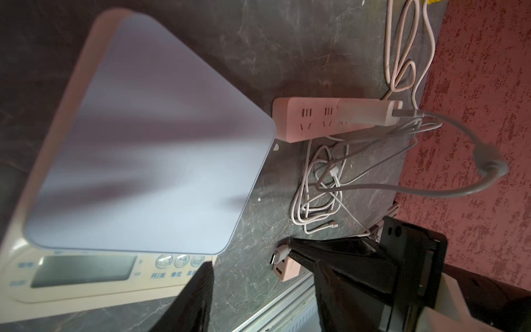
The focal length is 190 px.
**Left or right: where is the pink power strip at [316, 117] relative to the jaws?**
right

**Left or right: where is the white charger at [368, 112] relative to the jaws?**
right

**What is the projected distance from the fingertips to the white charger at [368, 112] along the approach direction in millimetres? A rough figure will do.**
155

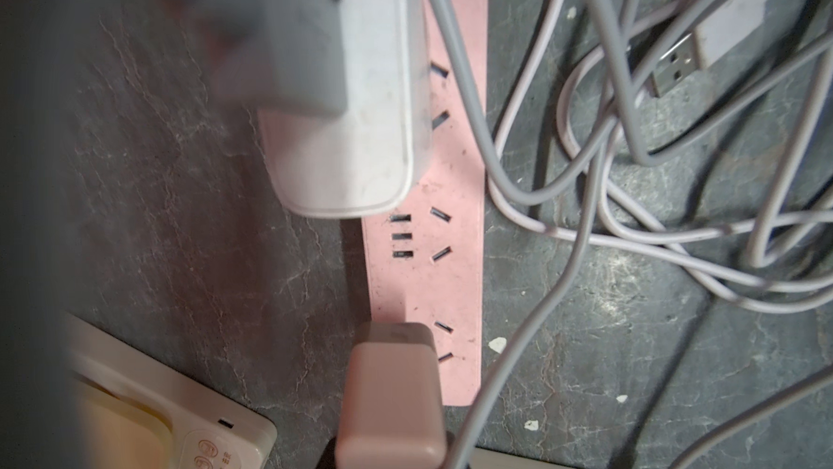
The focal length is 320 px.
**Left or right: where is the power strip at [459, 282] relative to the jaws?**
right

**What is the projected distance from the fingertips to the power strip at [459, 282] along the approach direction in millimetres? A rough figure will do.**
42

